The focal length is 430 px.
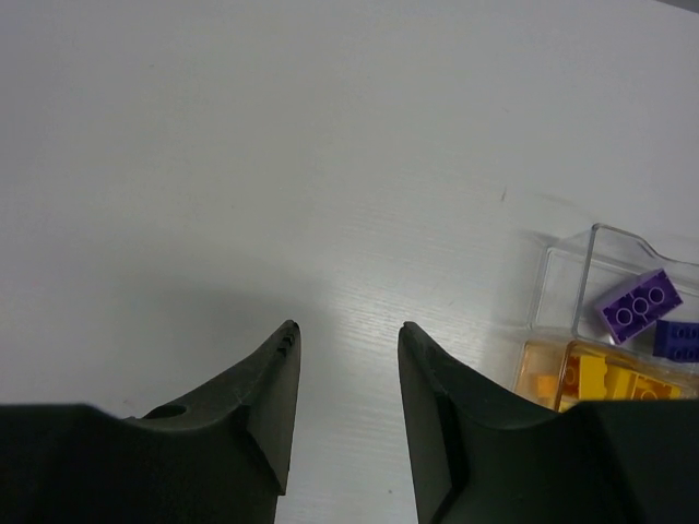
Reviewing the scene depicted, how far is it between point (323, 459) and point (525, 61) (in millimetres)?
363

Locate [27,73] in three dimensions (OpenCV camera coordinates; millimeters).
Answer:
(-247, -145, 321)

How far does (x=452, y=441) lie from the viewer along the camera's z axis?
0.231ft

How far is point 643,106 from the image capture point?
0.37m

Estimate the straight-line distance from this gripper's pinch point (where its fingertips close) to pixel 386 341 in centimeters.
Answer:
18.4

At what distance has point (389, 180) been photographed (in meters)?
0.34

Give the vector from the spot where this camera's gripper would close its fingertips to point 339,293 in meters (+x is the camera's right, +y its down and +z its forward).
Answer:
(-0.010, -0.002, 0.179)

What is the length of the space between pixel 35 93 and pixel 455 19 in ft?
1.11

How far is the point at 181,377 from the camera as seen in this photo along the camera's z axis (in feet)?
1.02

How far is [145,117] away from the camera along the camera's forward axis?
0.33 meters

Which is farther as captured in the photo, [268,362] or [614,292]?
[614,292]

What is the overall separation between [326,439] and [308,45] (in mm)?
309

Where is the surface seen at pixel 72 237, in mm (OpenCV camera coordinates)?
(-207, -20, 312)

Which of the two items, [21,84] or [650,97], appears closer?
[21,84]

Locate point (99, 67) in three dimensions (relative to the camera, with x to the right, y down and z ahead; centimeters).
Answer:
(-19.6, -15.2, 32.7)

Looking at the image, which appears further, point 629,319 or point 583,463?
point 629,319

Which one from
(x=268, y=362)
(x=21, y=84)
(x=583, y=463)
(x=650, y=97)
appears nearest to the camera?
(x=583, y=463)

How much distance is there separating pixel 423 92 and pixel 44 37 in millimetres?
297

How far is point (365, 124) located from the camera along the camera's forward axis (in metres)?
0.34

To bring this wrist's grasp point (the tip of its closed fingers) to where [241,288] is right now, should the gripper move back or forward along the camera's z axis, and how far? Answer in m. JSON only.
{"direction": "forward", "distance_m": 0.172}

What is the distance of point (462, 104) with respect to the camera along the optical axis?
354 millimetres

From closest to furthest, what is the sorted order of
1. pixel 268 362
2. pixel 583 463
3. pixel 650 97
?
pixel 583 463 → pixel 268 362 → pixel 650 97

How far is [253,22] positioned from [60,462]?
381 mm

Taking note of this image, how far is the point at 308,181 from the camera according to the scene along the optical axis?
1.095ft

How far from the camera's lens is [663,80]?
378 millimetres

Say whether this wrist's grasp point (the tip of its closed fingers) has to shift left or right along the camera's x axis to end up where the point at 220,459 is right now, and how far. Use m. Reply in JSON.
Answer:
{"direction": "left", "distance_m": 0.017}

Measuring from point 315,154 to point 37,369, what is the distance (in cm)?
25.4
